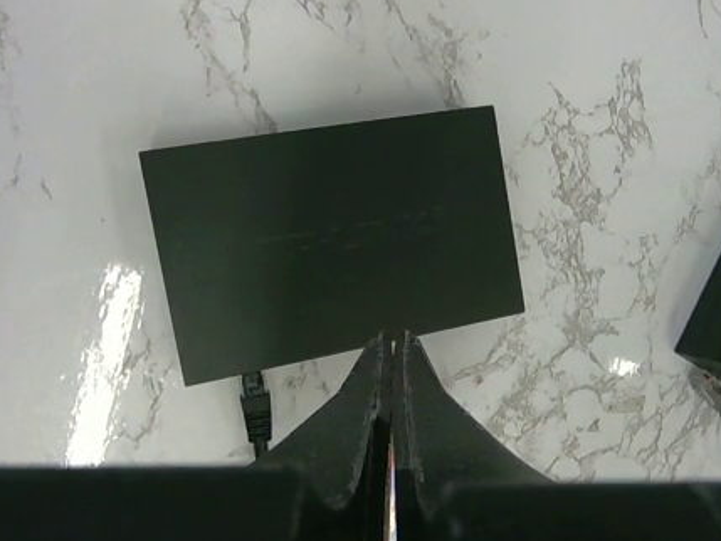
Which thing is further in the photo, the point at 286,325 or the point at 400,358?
the point at 286,325

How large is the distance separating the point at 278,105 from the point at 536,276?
6.11 inches

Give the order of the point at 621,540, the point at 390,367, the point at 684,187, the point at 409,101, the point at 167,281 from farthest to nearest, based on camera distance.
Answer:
the point at 684,187 > the point at 409,101 > the point at 167,281 > the point at 390,367 > the point at 621,540

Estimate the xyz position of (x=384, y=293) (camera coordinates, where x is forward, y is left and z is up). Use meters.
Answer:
(0.295, -0.011, -0.010)

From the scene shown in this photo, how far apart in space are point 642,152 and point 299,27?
192mm

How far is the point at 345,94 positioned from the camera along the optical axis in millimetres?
315

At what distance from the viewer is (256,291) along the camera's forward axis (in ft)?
0.931

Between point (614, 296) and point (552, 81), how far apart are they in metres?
0.119

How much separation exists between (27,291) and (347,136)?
15.2cm

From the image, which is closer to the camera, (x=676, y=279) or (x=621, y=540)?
(x=621, y=540)

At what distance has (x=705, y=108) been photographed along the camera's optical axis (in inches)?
14.04

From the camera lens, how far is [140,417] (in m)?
0.301

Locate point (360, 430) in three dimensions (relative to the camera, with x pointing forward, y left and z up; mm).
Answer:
(93, 0, -22)

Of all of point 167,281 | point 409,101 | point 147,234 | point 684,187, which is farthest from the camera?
point 684,187

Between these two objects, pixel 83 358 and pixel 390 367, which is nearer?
pixel 390 367

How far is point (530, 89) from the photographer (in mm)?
335

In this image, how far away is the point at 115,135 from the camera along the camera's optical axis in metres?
0.295

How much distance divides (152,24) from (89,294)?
0.402 ft

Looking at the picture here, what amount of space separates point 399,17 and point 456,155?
0.077 meters

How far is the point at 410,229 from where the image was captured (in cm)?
29.7

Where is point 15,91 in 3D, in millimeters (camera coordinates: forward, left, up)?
(286, 146, 76)

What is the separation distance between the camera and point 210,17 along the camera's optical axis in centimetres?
30.1

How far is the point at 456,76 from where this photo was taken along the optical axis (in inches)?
12.84
